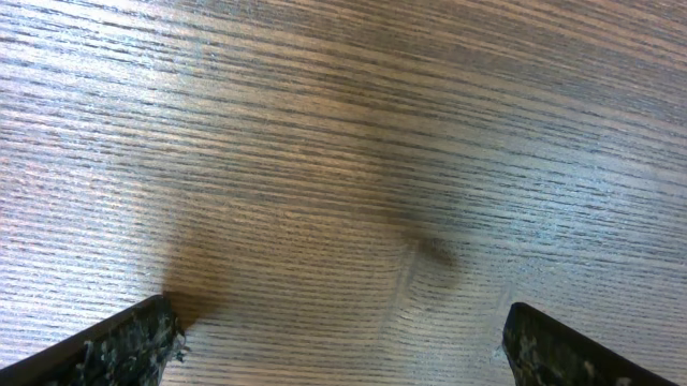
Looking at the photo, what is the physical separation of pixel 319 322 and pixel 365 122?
61 millimetres

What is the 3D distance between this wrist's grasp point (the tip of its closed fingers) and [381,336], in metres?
0.024

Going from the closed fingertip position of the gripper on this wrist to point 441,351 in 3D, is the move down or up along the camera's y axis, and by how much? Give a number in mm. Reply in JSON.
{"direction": "down", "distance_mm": 19}

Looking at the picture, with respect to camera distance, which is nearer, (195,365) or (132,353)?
(132,353)

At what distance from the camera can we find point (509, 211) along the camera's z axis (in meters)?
0.105

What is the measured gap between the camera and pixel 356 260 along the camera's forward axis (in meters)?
0.102

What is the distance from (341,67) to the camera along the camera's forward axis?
0.086 metres

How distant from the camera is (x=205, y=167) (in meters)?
0.089

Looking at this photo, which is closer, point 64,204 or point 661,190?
point 64,204

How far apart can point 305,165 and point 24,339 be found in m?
0.091

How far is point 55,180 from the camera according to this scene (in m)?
0.084

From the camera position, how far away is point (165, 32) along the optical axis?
7.9 centimetres

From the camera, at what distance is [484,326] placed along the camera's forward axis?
0.117 metres

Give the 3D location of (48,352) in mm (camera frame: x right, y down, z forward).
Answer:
(-53, 28, 62)

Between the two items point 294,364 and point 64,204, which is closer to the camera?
point 64,204

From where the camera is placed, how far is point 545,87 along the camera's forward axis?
3.76 inches

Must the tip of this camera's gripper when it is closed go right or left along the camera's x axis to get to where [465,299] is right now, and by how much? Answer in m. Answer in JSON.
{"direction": "right", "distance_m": 0.040}

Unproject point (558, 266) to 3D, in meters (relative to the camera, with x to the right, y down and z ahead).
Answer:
(0.070, 0.024, 0.114)

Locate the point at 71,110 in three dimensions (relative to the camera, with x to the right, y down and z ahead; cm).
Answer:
(-6.4, -1.9, 8.0)

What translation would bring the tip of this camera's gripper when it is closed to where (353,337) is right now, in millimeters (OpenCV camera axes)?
(4, 12, 15)

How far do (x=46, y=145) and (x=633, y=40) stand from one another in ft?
0.506

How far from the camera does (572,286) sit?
117mm

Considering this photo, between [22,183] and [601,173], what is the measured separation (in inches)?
6.24

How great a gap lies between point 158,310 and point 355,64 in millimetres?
80

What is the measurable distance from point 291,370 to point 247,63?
92 mm
